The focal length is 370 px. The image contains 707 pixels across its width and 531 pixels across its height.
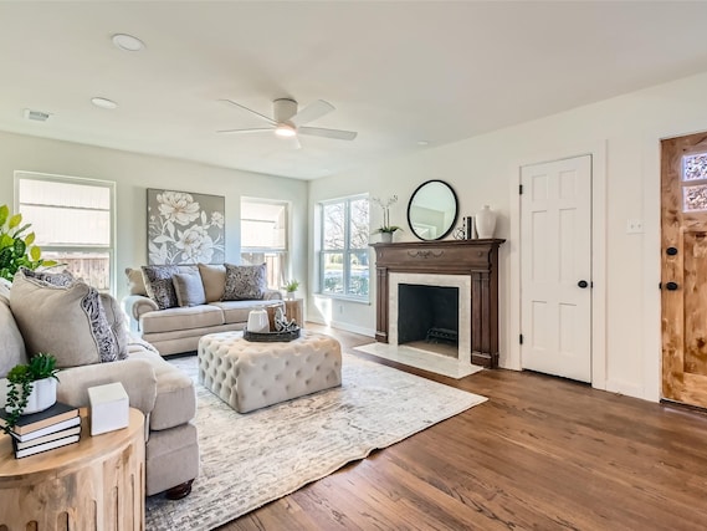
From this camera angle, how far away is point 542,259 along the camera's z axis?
12.0 feet

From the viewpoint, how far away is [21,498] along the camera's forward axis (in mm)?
1055

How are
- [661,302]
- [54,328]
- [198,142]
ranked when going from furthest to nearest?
[198,142] > [661,302] > [54,328]

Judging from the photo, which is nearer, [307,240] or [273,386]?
[273,386]

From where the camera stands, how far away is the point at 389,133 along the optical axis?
411 cm

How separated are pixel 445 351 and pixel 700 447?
2.50 meters

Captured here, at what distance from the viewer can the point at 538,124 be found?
3662 millimetres

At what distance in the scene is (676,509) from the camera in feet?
5.55

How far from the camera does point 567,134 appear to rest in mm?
3462

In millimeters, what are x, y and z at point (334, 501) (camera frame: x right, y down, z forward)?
(-88, 1126, 1764)

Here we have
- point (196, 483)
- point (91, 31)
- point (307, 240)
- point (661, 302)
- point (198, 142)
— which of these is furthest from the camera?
point (307, 240)

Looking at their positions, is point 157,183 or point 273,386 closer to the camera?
point 273,386

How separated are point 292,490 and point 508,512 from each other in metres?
1.02

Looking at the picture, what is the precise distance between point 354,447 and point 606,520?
4.19ft

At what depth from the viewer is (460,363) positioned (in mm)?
4025

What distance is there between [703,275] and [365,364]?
293 centimetres

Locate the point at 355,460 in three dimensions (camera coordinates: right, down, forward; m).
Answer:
(0.01, 1.12, 2.12)

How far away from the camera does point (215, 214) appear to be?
568 centimetres

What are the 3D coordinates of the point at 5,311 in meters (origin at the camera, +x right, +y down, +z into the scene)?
(-1.48, 0.20, 1.59)

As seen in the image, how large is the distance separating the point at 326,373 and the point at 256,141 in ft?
9.36

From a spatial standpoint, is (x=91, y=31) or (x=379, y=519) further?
(x=91, y=31)

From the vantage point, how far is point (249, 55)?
2518 mm

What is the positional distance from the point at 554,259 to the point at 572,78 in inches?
62.5
